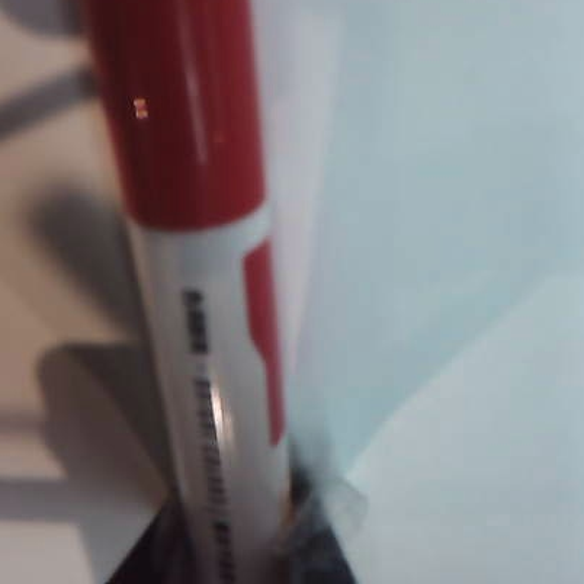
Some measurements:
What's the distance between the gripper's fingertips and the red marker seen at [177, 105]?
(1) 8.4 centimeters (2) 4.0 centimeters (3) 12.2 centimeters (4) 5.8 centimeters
4
